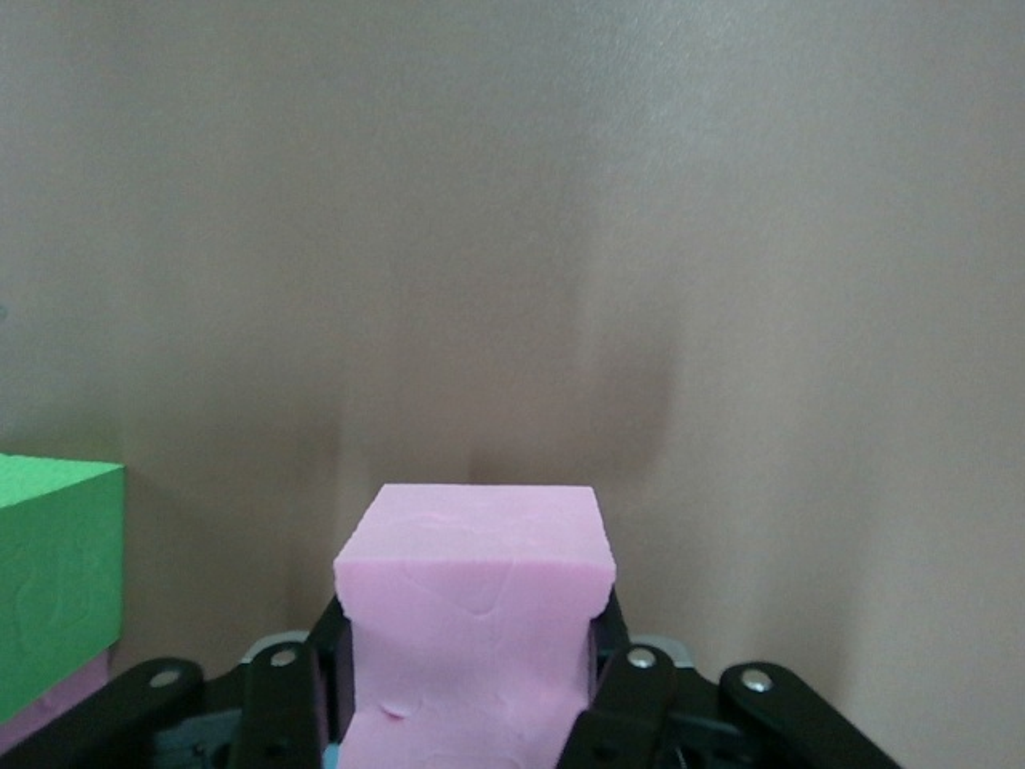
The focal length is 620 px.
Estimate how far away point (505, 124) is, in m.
0.190
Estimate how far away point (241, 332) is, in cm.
20.0
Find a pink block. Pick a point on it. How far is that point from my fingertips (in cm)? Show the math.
Where the fingertips would meet: pixel (478, 626), depth ≈ 16.4 cm
Pink block: pixel (471, 585), depth ≈ 13.2 cm
Forward = object depth - fingertip depth = 13.2 - 16.4 = -3.2 cm
Right of the fingertips ≈ 0.1 cm
Down from the fingertips ≈ -2.1 cm
Total distance = √(forward² + right² + down²) = √((-3.2)² + 0.1² + (-2.1)²) = 3.8 cm
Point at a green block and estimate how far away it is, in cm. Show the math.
Pixel: (61, 508)
Opposite edges: (61, 460), (61, 678)
Span in pixels = 678 - 460 = 218 px
Physical span ≈ 6.6 cm
Depth = focal length · physical span / span in pixels = 620 · 6.6 / 218 = 18.8 cm
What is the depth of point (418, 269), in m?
0.195
